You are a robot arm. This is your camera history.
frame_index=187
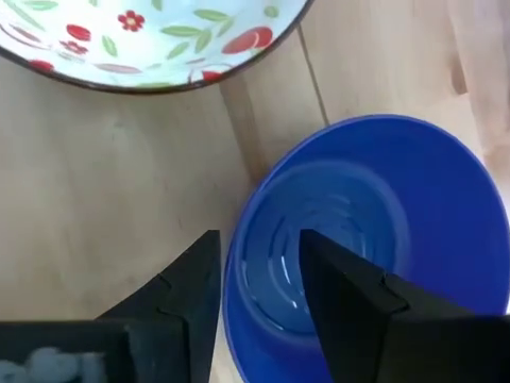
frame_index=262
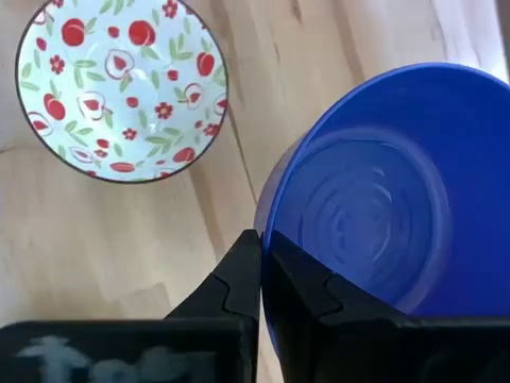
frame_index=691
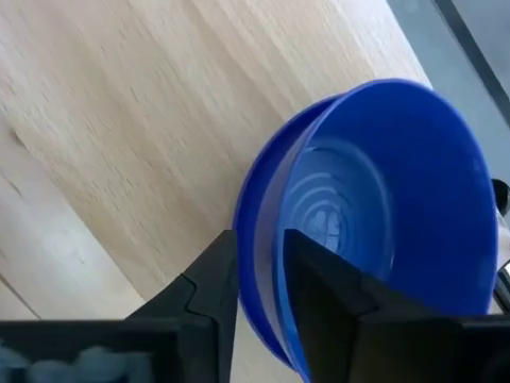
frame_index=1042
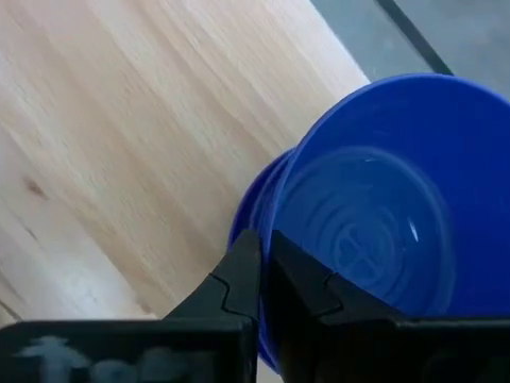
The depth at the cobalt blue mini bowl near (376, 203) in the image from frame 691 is 0.176 metres.
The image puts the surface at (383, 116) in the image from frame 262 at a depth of 0.139 metres.
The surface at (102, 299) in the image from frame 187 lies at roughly 0.138 metres from the camera.
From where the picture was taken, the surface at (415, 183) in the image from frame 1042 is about 0.162 metres away.
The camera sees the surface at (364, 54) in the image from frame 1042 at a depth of 1.345 metres.
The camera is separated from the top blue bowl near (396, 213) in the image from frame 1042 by 0.162 metres.
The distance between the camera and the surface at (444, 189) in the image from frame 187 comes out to 0.151 metres.
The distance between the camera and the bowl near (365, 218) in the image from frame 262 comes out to 0.152 metres.
